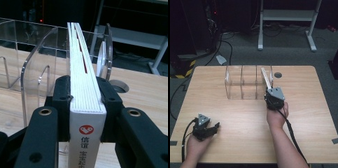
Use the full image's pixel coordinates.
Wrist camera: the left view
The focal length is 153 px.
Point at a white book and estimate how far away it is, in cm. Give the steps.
Location: (85, 94)
Edges: (70, 95), (100, 95)
Span in the image = 100 - 70 = 30 px
Real span ≈ 1.6 cm
Distance = focal length × real span / span in the image = 153 × 1.6 / 30 = 8.2 cm
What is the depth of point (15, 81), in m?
0.30
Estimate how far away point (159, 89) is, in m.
0.35
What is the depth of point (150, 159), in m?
0.05
